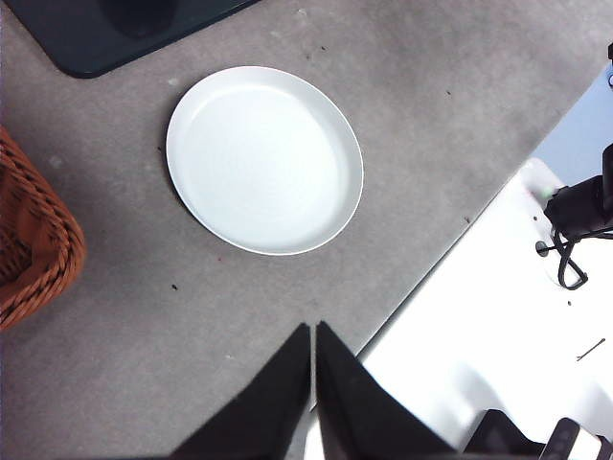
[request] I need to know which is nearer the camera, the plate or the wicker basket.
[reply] the wicker basket
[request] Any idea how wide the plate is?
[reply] 7.3in
